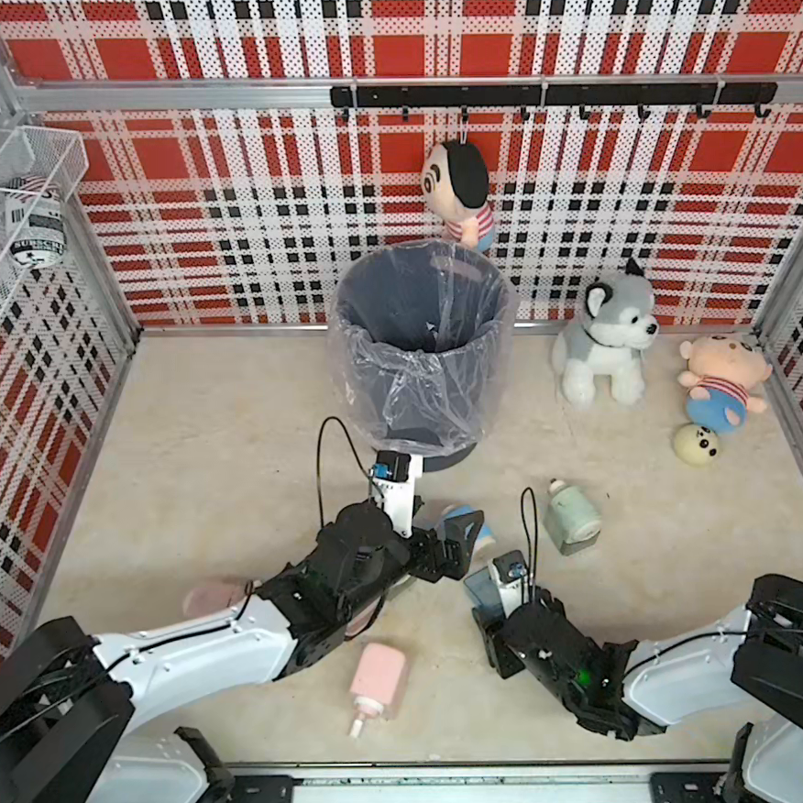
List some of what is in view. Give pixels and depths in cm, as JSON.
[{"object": "hanging boy doll", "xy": [467, 212], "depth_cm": 94.8}, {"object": "white wire mesh shelf", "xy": [0, 236], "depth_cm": 77.1}, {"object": "green pencil sharpener", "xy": [573, 519], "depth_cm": 90.0}, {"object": "grey white husky plush", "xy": [609, 340], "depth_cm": 102.6}, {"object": "pink pig plush blue shirt", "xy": [723, 375], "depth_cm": 108.4}, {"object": "cream round face ball", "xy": [698, 445], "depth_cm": 103.3}]
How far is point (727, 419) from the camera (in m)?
1.027
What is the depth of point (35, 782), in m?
0.417
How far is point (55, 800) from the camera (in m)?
0.406
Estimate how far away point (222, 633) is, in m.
0.552
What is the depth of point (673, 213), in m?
1.106
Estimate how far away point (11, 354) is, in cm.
93.9
